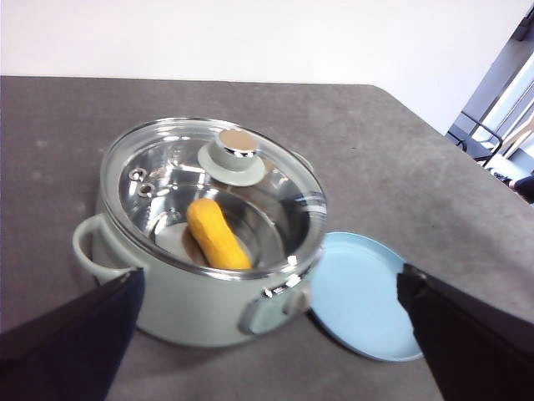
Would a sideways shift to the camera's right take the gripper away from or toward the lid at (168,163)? Away from
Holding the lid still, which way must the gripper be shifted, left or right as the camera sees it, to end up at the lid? Left
